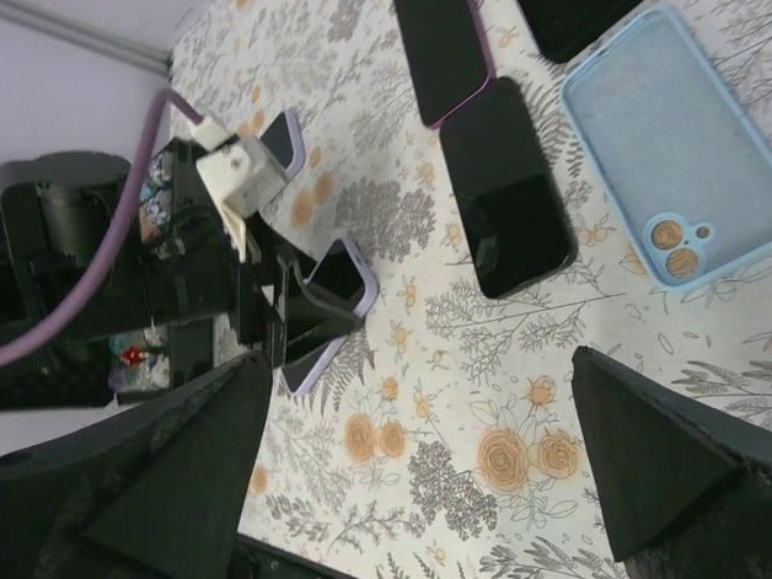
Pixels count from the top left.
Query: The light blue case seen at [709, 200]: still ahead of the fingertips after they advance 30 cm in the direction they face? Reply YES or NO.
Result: NO
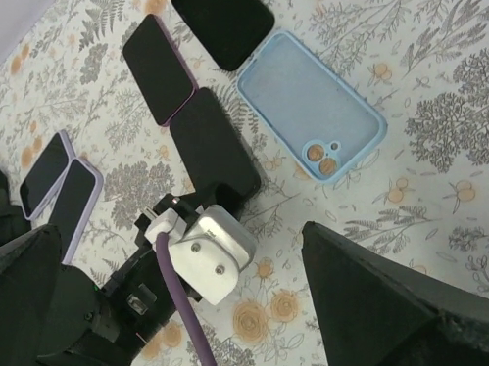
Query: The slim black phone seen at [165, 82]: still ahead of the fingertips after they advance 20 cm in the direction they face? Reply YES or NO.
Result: YES
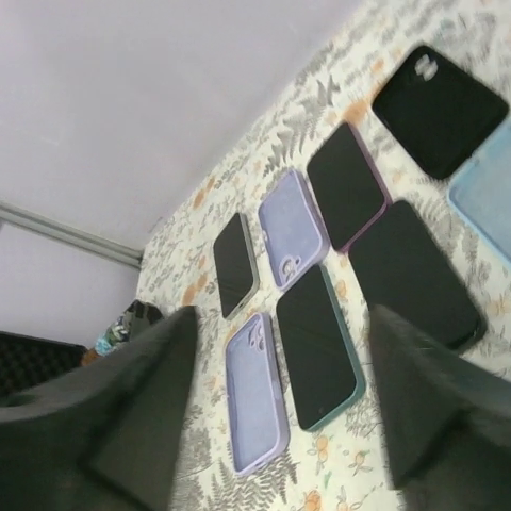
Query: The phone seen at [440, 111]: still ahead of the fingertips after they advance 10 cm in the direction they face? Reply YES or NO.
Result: YES
